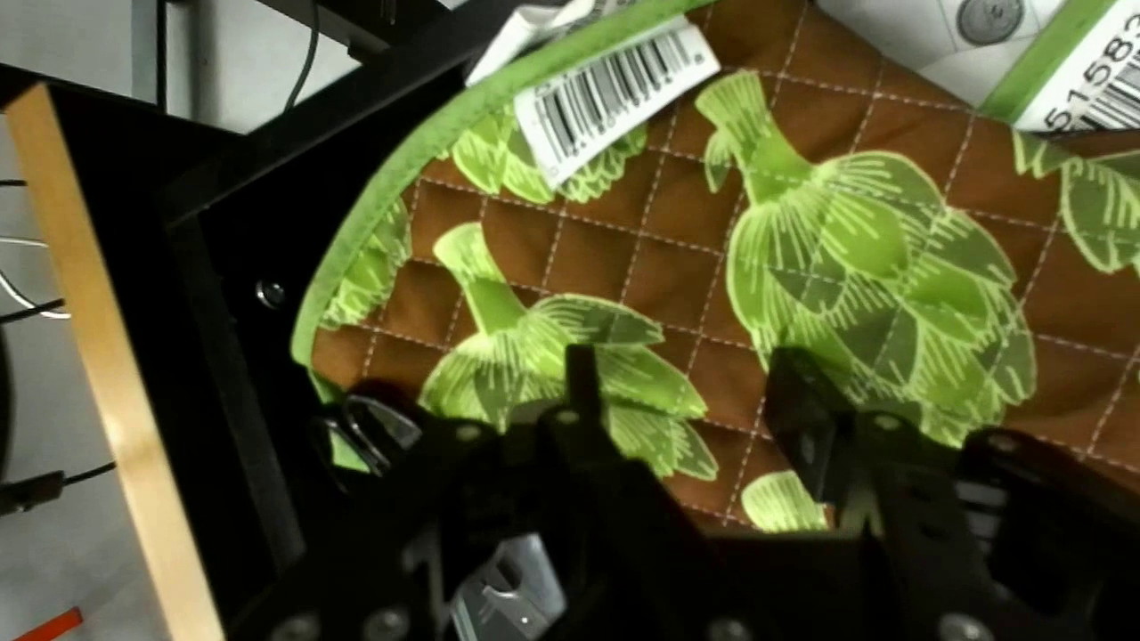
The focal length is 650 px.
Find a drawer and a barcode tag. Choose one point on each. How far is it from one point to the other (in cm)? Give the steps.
Drawer: at (113, 374), depth: about 17.7 cm
Barcode tag: at (614, 98), depth: about 15.8 cm
Offset in the image plane: about 15.1 cm
Depth offset = 17.7 - 15.8 = 1.9 cm
Straight-line distance = sqrt(offset in the image plane^2 + depth offset^2) = sqrt(15.1^2 + 1.9^2) = 15.2 cm
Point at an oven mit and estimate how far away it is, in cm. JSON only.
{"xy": [678, 268], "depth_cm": 16.7}
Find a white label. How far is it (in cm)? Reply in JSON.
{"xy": [1081, 85], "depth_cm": 15.1}
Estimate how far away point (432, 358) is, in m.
0.186
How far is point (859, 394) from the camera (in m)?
0.154
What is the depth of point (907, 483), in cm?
10.3
